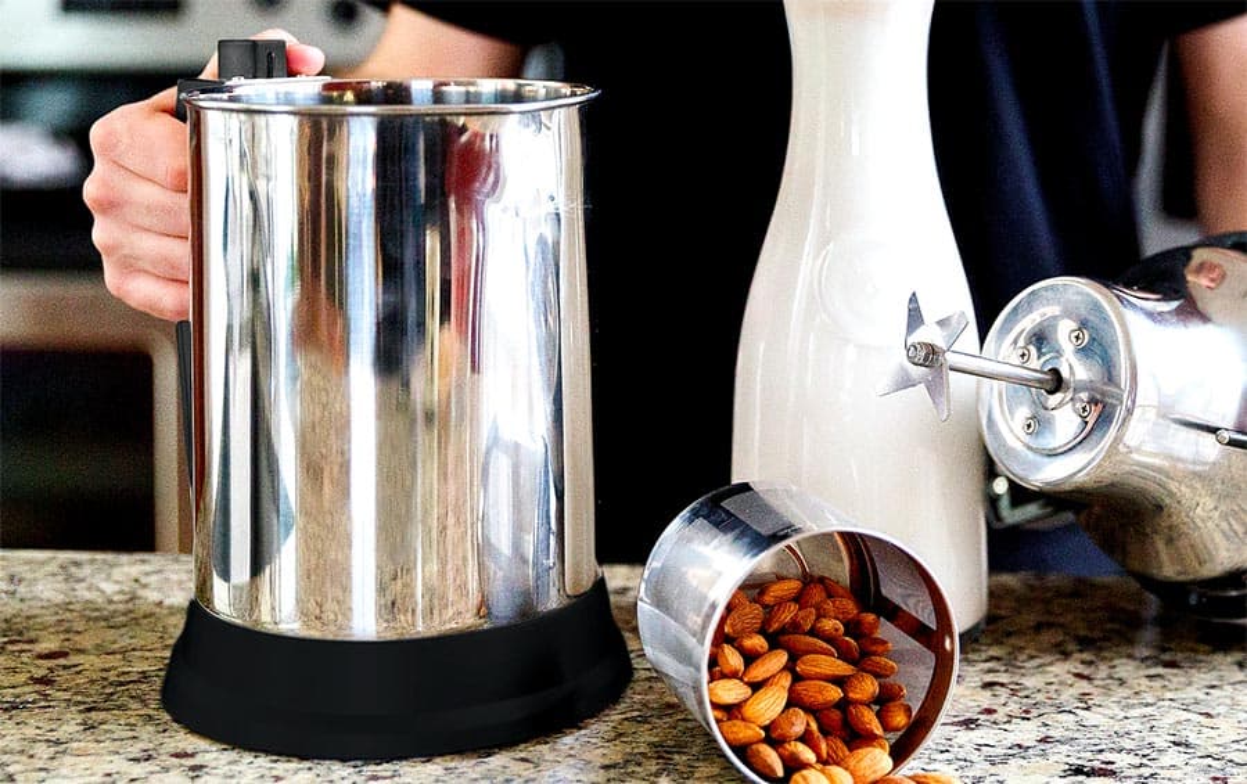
viewer distance to the surface at (843, 392) (millimeters): 803
the black plastic base range from camera (millimeters): 740
viewer distance to the metal shaft (millimeters): 772
lens-to-large metal container distance (millimeters): 720
distance between the metal shaft at pixel (984, 367) and the large metal container at pixel (390, 353) (millimeters): 202
